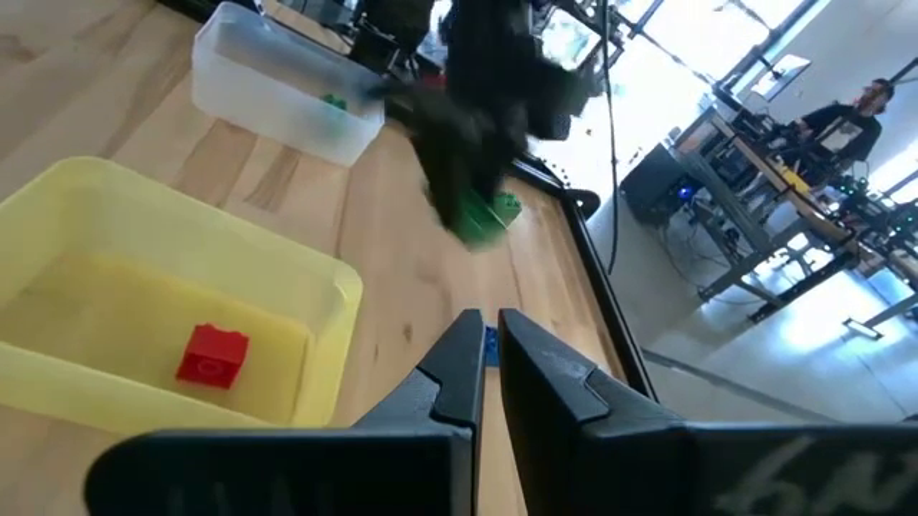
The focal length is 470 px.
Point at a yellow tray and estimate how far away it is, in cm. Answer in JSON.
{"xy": [132, 264], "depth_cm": 30.8}
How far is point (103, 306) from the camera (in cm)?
28.3
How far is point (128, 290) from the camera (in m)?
0.298
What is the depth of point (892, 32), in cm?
362.2
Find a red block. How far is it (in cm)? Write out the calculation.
Location: (215, 350)
Opposite edges: (205, 383), (220, 331)
Size in pixels = sqrt((220 - 205)^2 + (383 - 331)^2) = 54 px
Physical size: about 3.2 cm
Depth = focal length * physical size / size in pixels = 470 * 3.2 / 54 = 27.9 cm
